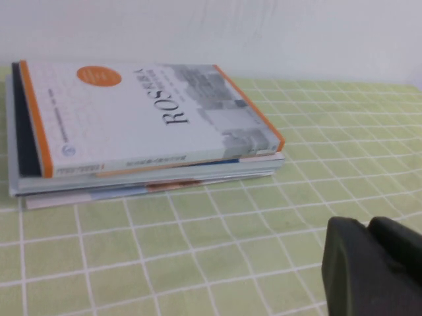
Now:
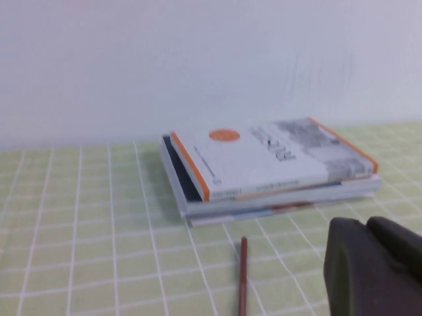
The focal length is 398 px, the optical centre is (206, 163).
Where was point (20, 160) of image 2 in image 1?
out of view
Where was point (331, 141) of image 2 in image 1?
[236, 102]
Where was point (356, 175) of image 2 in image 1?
[257, 152]
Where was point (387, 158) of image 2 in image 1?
[295, 126]
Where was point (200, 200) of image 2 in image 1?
[40, 176]
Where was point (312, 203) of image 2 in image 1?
[200, 182]
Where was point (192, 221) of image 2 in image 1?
[28, 201]
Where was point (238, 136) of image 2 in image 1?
[118, 80]
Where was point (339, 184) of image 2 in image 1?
[237, 161]
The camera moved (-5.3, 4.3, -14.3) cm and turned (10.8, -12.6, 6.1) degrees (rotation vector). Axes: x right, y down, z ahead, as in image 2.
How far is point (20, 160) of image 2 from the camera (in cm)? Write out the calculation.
Match in image 1: out of view, so can't triangulate
Depth: about 68.8 cm
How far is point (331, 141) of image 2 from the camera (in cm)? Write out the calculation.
Match in image 1: (236, 102)
Lens distortion: small
Without the rotation = (236, 102) rotated by (-10.8, 12.6, -6.1) degrees = (323, 169)
Parallax in y = 169 - 141 = 28 px
Pixels from centre = 169 - 163 = 6 px
Depth = (focal length * move down - pixels from centre * move ahead) / parallax = (398 * 4.3 - 6 * (-14.3)) / 28 = (1711.4 - (-85.8)) / 28 = 1797.2 / 28 = 64.2 cm
